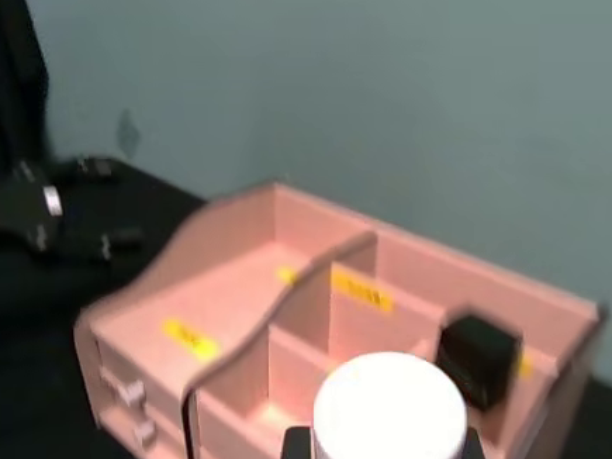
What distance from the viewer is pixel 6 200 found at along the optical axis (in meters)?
0.418

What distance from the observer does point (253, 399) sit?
0.347 metres

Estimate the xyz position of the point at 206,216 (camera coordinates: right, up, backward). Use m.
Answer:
(-0.074, 0.009, -0.426)

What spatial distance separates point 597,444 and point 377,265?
212mm

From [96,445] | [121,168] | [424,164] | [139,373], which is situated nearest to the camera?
[139,373]

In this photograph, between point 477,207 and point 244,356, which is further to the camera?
point 477,207

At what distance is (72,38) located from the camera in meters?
0.919

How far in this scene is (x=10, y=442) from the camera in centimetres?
39.3

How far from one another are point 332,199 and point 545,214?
0.245 metres

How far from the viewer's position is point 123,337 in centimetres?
36.7

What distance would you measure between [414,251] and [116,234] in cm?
22.2

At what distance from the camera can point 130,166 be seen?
0.900 metres

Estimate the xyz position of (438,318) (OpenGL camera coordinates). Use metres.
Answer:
(0.079, -0.053, -0.322)

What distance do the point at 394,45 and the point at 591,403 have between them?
0.357 m

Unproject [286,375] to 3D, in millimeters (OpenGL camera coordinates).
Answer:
(-12, -90, -339)

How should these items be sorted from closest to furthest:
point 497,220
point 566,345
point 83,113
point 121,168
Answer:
point 566,345 → point 497,220 → point 121,168 → point 83,113

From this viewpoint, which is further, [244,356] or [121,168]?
[121,168]

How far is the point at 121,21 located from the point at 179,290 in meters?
0.537

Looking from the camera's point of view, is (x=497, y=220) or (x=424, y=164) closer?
(x=497, y=220)

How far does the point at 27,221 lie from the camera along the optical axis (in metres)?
0.410

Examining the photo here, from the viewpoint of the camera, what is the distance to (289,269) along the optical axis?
453mm

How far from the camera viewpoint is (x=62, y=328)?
513mm

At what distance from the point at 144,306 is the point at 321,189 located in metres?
0.292
